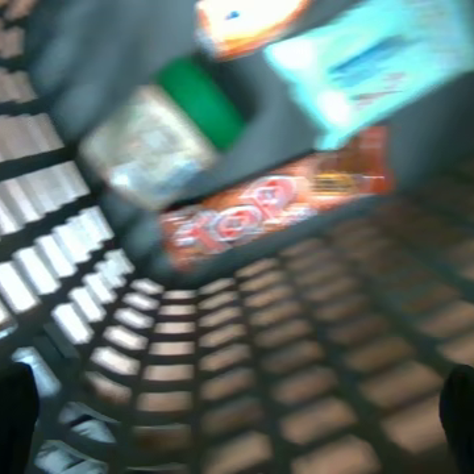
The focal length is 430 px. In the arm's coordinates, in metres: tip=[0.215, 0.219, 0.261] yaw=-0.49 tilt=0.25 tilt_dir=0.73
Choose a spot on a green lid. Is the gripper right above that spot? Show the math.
Green lid: pixel (184, 79)
Where the gripper would land: (206, 215)
Offset right in the image ≈ -0.014 m
Offset up in the image ≈ 0.089 m
Image right, in the arm's axes = (cos(yaw), sin(yaw)) = (cos(-0.49), sin(-0.49)) = (0.882, -0.471)
Image up, in the arm's axes = (-sin(yaw), cos(yaw)) = (0.471, 0.882)
Move = offset right * image right + offset up * image up = -0.014 * (0.882, -0.471) + 0.089 * (0.471, 0.882) = (0.030, 0.085) m
New position = tip + move = (0.215, 0.219) + (0.030, 0.085) = (0.245, 0.304) m
Distance to move = sqrt(0.030^2 + 0.085^2) = 0.090 m
Lined up (within 0.02 m)? 0.090 >= 0.02, so no
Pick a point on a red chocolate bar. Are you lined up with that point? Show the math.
Red chocolate bar: pixel (336, 177)
Where the gripper would land: (206, 215)
Offset right in the image ≈ 0.095 m
Offset up in the image ≈ 0.029 m
Image right, in the arm's axes = (cos(yaw), sin(yaw)) = (cos(-0.49), sin(-0.49)) = (0.882, -0.471)
Image up, in the arm's axes = (-sin(yaw), cos(yaw)) = (0.471, 0.882)
Move = offset right * image right + offset up * image up = 0.095 * (0.882, -0.471) + 0.029 * (0.471, 0.882) = (0.097, -0.019) m
New position = tip + move = (0.215, 0.219) + (0.097, -0.019) = (0.312, 0.200) m
Distance to move = sqrt(0.097^2 + (-0.019)^2) = 0.099 m
Lined up (within 0.02 m)? 0.099 >= 0.02, so no
